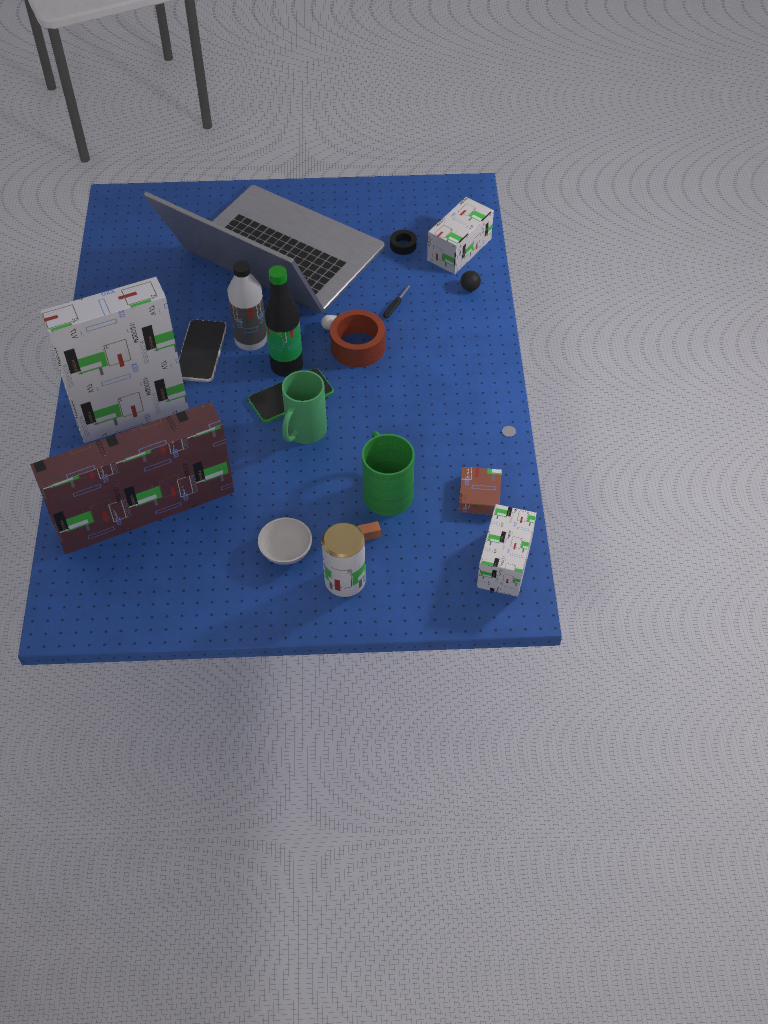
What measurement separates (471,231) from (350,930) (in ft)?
4.408

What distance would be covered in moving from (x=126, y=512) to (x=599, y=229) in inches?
75.19

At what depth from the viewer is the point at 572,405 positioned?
3010 mm

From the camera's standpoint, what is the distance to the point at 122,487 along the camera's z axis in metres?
1.930

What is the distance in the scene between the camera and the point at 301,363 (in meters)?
2.223

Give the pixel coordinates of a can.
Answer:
[344, 559]

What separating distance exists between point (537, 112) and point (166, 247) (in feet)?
5.592

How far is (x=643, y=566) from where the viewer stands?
2.731 metres

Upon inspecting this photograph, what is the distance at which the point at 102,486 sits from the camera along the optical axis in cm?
190.7

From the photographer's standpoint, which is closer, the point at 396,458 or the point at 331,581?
the point at 331,581

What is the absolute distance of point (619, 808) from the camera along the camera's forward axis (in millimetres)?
2397

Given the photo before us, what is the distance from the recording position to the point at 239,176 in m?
3.526

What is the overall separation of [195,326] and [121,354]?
0.304 meters

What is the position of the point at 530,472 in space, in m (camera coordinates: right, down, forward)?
(0.253, -0.068, 2.092)

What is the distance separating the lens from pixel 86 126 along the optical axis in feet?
12.022

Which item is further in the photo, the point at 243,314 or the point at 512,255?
the point at 512,255

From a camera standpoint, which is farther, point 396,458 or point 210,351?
point 210,351

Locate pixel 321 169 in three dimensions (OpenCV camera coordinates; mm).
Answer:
(-183, -1000, 3544)
